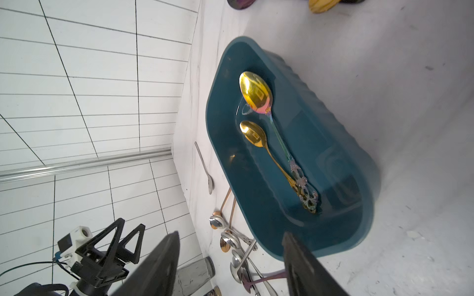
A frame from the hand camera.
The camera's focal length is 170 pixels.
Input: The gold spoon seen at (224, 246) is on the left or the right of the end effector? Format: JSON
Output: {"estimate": "left"}
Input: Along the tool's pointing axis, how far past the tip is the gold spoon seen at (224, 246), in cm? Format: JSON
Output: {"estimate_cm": 20.7}
